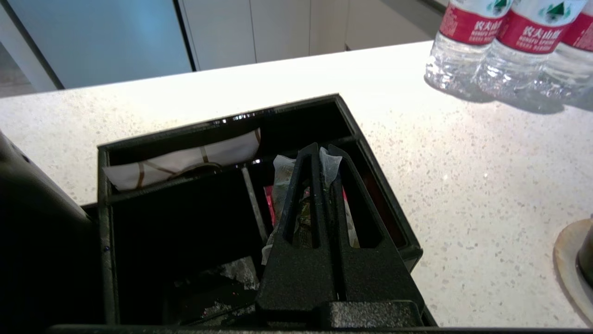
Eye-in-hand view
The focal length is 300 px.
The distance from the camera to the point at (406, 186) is 11.2 inches.
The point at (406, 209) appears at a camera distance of 10.4 inches.
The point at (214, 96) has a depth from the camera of 14.7 inches.
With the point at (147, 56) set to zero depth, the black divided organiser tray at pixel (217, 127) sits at -43.8 inches.
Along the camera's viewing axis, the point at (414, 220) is 10.1 inches out.
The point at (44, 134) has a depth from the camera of 12.7 inches.
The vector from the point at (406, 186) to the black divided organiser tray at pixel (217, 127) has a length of 7.2 inches.
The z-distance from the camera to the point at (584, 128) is 13.3 inches.
